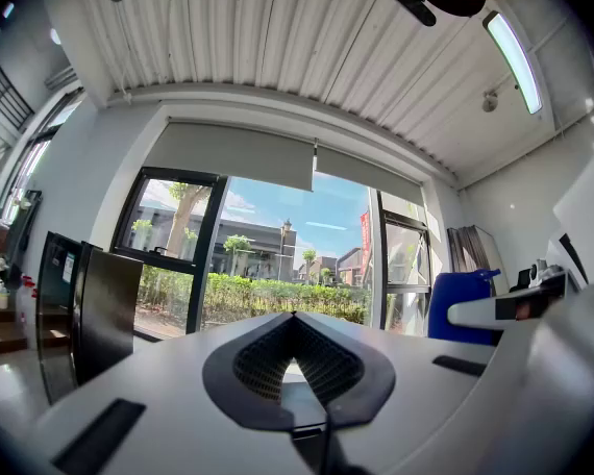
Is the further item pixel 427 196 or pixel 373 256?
pixel 427 196

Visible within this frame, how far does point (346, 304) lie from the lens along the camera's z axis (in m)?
1.47

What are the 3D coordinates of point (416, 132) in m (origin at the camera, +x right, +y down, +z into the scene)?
(1.593, -1.383, 1.572)

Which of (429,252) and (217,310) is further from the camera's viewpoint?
(429,252)

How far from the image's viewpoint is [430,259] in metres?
1.79

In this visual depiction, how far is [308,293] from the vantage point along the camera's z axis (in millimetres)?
1381

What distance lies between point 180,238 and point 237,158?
2.916ft

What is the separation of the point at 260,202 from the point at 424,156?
2409 mm

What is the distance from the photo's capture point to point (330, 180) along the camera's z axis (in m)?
1.70

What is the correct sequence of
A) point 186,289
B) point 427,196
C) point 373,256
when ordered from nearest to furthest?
point 186,289, point 373,256, point 427,196

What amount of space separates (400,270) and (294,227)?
1462 mm

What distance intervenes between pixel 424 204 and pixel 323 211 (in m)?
1.70

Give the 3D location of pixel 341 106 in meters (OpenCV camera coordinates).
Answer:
(0.517, -1.497, 1.463)

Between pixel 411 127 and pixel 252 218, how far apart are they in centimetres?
224.8

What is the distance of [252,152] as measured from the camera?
140.8 centimetres

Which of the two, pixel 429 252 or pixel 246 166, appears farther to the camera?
pixel 429 252

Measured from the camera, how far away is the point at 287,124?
1.46 m

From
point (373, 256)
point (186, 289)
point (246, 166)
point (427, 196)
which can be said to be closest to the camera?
point (186, 289)

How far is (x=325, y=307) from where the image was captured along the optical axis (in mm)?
1400

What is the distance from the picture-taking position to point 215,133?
135.7 cm

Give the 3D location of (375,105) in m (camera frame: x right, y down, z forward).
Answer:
(0.907, -1.500, 1.376)

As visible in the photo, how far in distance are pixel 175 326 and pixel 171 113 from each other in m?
2.18

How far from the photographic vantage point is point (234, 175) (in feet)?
4.28
